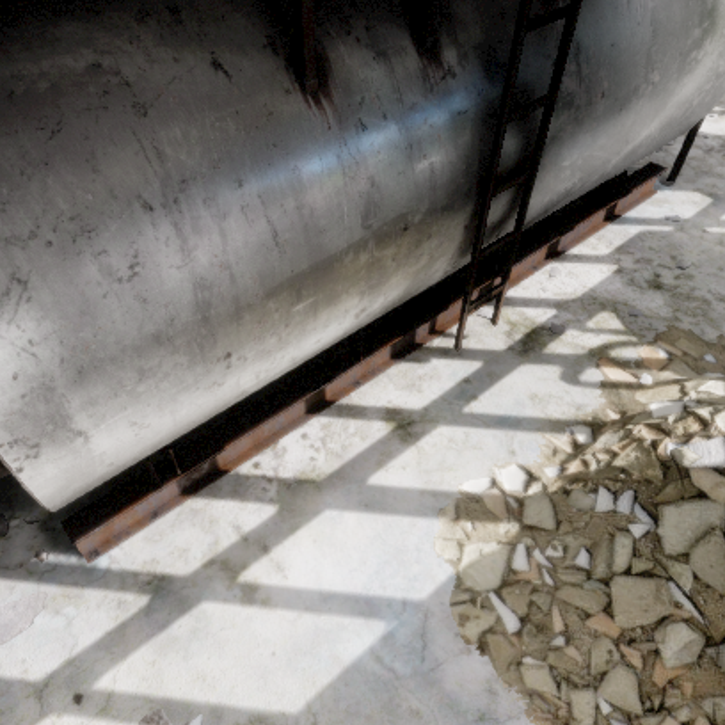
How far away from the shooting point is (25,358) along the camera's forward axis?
295 cm

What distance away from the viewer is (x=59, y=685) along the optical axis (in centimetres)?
389

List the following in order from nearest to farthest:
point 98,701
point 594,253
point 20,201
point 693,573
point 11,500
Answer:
1. point 20,201
2. point 98,701
3. point 693,573
4. point 11,500
5. point 594,253

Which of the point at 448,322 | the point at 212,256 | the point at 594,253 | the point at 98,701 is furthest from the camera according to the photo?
the point at 594,253

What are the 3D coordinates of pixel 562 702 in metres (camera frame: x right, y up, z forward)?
(1.41, -2.42, 3.94)

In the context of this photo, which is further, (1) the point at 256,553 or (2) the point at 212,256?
(1) the point at 256,553

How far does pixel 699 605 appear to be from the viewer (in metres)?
4.16

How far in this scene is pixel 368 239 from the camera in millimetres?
4332

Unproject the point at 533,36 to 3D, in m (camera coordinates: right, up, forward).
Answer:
(1.33, 2.54, 4.86)

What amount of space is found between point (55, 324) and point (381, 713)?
3358mm

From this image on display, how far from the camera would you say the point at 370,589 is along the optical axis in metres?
4.50

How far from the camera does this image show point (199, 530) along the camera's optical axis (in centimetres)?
483

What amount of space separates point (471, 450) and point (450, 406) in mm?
582

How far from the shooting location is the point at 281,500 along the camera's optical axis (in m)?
5.07

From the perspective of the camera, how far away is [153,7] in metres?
3.39

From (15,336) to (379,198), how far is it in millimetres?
2573

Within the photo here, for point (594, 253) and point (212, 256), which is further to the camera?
point (594, 253)

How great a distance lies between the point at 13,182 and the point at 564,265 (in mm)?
6466

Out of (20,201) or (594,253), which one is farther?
(594,253)

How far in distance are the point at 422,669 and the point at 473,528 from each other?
4.19 ft

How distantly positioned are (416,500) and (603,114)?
4.02 meters

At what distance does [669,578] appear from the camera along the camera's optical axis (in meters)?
4.30

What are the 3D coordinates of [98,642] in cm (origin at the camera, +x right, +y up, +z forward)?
(-206, -219, 412)
